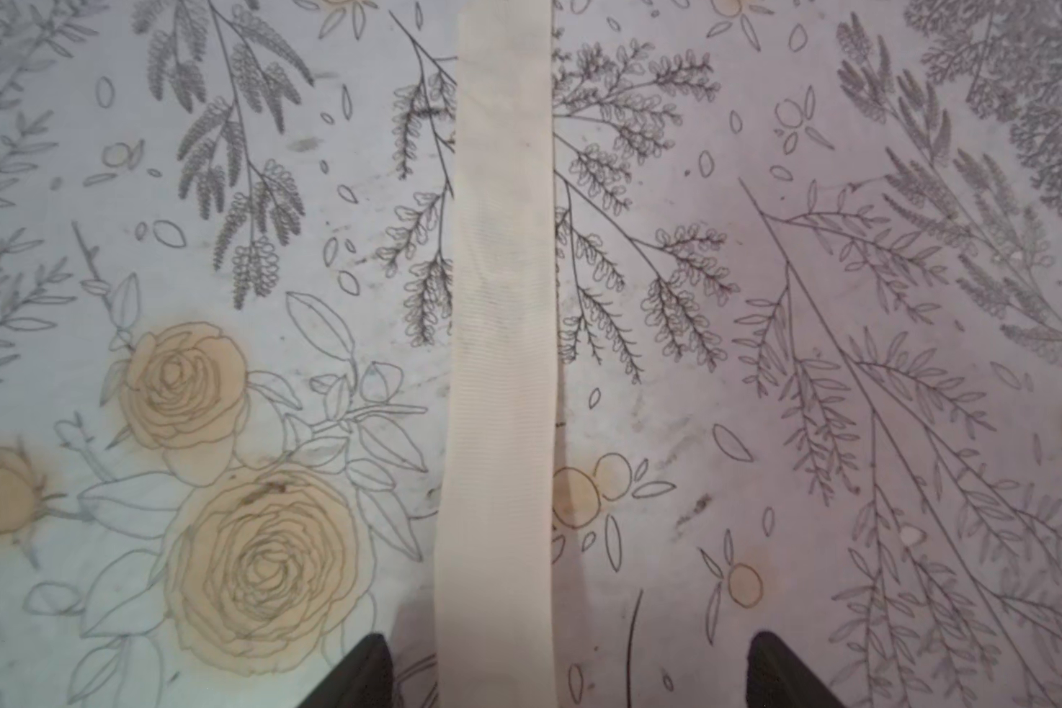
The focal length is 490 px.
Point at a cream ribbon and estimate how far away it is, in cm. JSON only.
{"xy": [493, 617], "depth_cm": 10.1}
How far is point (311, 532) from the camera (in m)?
0.10
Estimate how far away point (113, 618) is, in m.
0.10
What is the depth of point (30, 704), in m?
0.09
